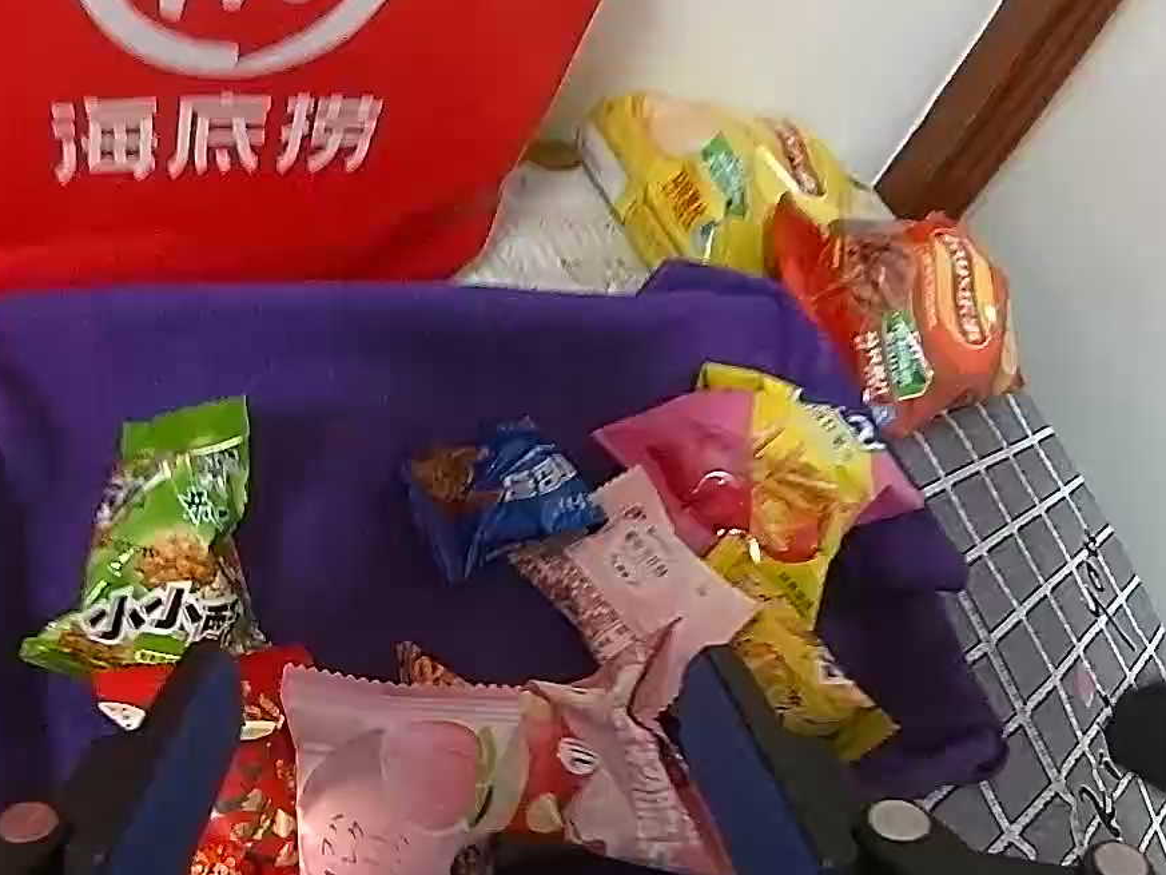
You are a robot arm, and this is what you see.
Operator: Going by the photo, to move the shiny green foil pouch to where the small blue wrapper is, would you go right or left?
Options: right | left
Robot: right
Operator: If the glossy pale pink peach-print packet located at (x=387, y=820) were picked up and set down at the pink-and-yellow bag located at (x=757, y=456), which way would it have moved across the image: left or right?
Options: right | left
Robot: right
Operator: Which direction, right or left, would a robot push the red foil packet located at (x=243, y=816) to get it to the small blue wrapper?
Options: left | right
Robot: right
